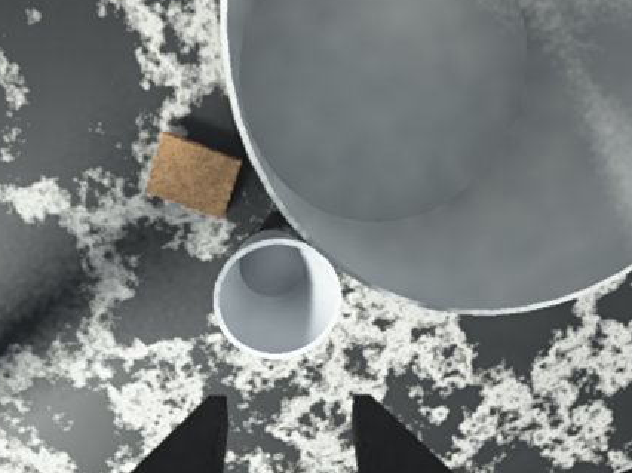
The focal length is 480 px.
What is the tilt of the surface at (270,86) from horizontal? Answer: 0°
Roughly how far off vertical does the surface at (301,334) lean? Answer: 9°
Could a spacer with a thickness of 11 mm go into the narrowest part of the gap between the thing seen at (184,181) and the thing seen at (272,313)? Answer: yes
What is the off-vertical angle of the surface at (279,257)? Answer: 90°
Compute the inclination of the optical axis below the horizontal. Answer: 75°
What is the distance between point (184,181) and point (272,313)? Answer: 105 mm
